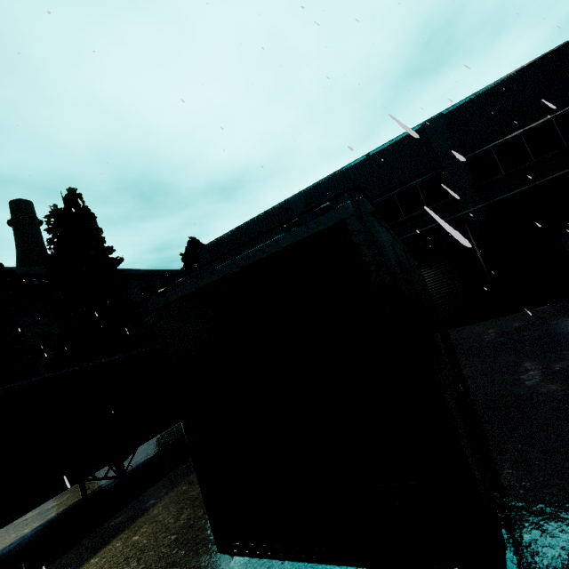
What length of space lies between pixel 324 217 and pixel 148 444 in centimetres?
1331

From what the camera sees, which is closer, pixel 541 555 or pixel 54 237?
pixel 541 555

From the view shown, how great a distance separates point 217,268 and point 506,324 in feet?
43.6

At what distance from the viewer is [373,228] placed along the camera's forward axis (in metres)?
2.03

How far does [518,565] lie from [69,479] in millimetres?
7878

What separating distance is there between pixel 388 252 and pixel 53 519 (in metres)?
10.8

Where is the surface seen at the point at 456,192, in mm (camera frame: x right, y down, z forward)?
(8319, -4450, 13758)

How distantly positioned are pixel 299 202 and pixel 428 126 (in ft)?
25.1

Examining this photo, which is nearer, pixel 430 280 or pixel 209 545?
pixel 209 545

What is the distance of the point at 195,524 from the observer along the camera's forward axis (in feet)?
17.0

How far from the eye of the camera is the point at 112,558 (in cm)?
501

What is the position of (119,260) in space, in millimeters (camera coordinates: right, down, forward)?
(-13451, -1922, 23203)

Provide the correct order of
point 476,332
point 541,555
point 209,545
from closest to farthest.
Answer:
1. point 541,555
2. point 209,545
3. point 476,332

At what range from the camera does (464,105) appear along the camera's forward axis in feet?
44.9

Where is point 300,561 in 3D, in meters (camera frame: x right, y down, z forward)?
(0.12, 2.18, 2.24)

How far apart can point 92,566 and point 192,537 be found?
1.89 m

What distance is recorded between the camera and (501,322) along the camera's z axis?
12094mm

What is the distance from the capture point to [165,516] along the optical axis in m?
5.78

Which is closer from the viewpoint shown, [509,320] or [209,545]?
[209,545]

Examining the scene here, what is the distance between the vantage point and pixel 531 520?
3.15 meters

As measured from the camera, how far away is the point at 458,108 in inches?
543

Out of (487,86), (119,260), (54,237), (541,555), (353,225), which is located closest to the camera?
(353,225)

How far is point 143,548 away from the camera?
4984 mm
